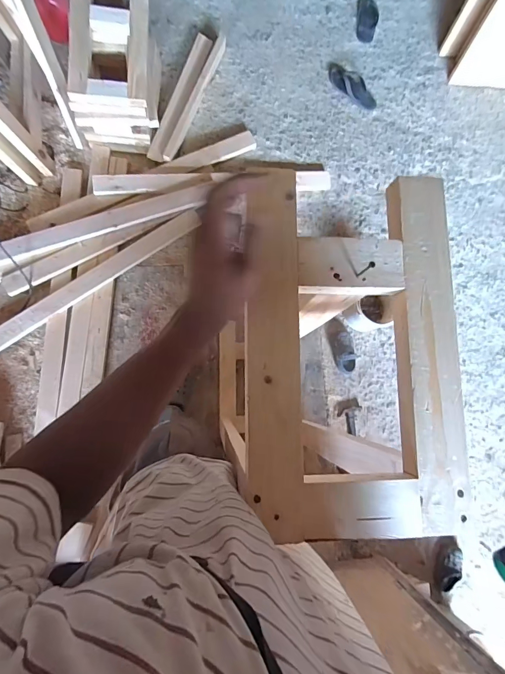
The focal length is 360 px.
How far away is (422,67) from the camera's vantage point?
5.574 feet

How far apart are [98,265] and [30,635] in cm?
138.1

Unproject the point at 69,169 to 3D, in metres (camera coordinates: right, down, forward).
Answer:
(-0.724, -0.664, 1.431)

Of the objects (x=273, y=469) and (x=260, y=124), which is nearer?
(x=273, y=469)

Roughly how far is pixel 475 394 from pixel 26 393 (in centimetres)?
182.8

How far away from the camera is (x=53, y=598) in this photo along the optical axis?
0.578 feet

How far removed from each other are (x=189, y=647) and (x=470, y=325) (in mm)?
1756

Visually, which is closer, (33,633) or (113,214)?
(33,633)

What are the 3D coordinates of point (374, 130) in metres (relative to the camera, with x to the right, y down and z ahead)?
(0.556, -0.943, 1.646)

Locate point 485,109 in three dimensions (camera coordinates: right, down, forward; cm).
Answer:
(109.6, -107.3, 170.2)

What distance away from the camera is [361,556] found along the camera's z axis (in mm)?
1395

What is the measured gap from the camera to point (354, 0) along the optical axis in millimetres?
1717

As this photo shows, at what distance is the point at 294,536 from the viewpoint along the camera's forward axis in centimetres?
39.6

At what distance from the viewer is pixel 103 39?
1299mm

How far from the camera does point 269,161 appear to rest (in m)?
1.538

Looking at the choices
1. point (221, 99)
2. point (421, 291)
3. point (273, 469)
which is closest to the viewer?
point (273, 469)

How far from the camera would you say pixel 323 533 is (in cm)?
40.0

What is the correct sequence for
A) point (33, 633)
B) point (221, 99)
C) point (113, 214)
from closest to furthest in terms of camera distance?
point (33, 633)
point (113, 214)
point (221, 99)

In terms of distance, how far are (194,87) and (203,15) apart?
1.304 feet

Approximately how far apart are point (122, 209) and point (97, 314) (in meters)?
0.411

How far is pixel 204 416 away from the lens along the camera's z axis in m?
1.406

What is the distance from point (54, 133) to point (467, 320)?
1898 millimetres

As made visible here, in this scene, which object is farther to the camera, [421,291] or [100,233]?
[100,233]
